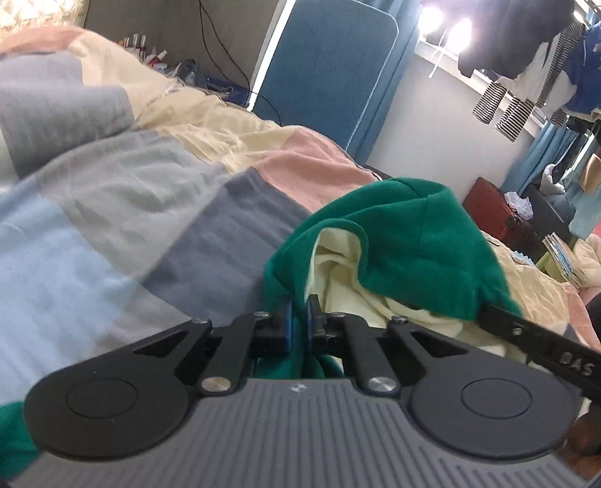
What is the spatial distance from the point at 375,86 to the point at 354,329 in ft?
3.08

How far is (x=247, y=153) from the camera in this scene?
0.32m

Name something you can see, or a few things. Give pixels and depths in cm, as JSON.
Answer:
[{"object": "patchwork quilt", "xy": [113, 210], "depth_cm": 20.5}, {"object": "green hoodie", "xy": [413, 233], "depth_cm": 18.3}]

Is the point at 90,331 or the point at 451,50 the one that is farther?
the point at 451,50

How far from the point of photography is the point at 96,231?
0.610 ft

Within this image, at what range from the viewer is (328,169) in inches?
13.76

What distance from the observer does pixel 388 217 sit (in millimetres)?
188

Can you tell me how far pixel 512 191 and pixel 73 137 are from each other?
2138 millimetres

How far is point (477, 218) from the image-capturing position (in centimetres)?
171.8

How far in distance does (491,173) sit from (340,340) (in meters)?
2.27

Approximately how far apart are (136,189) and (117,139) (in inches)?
3.63

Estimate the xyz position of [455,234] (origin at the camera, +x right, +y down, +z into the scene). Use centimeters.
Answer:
(10.9, -0.1, 17.7)

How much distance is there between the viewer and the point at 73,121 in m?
0.20

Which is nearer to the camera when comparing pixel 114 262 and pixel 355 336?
pixel 355 336

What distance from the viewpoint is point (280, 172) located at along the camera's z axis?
0.31 metres

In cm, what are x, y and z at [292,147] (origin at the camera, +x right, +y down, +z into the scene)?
(-1.0, -11.7, 35.6)

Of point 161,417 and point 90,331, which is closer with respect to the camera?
point 161,417

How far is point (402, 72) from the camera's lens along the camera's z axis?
145.6 centimetres
